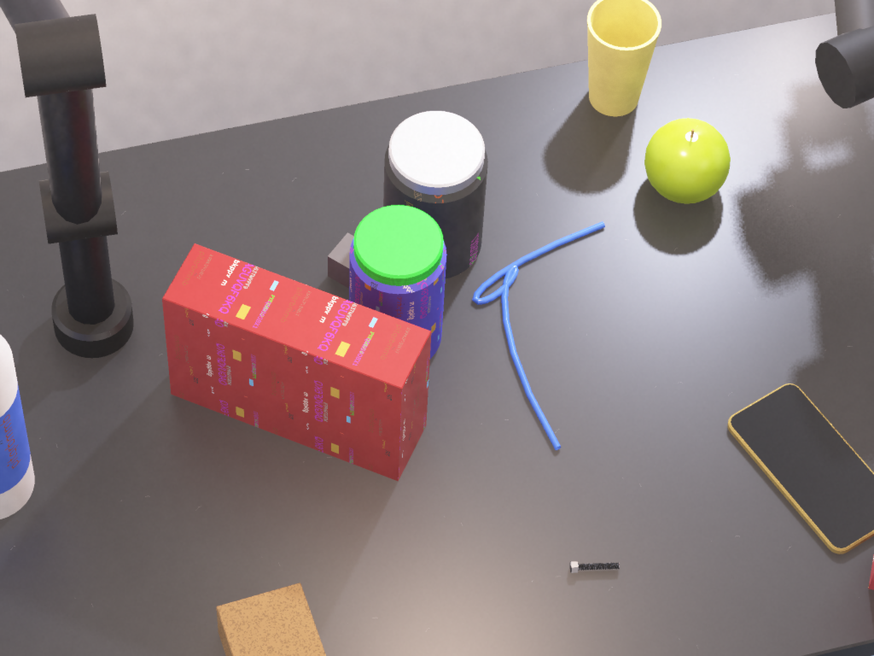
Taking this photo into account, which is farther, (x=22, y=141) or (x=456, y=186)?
(x=22, y=141)

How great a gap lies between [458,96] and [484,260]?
18.8cm

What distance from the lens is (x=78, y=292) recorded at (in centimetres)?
230.7

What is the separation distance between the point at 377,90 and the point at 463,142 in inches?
27.99

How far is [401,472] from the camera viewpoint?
7.579ft

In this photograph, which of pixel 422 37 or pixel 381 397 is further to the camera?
pixel 422 37

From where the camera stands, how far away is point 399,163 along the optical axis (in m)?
2.319

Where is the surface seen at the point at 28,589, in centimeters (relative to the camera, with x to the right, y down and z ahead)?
(-33.8, 21.7, 224.2)

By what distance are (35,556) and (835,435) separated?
0.691m

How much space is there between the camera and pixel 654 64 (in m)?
2.571

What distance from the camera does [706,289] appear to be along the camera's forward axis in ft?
7.973

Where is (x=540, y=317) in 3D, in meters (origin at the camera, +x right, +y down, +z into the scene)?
(0.092, -0.009, 2.408)

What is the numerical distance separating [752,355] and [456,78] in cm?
76.9

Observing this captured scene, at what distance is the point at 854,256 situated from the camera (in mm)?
2455

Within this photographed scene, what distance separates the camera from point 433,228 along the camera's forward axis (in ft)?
7.469

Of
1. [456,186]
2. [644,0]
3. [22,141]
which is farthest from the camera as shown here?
[22,141]

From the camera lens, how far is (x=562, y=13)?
3.003 m
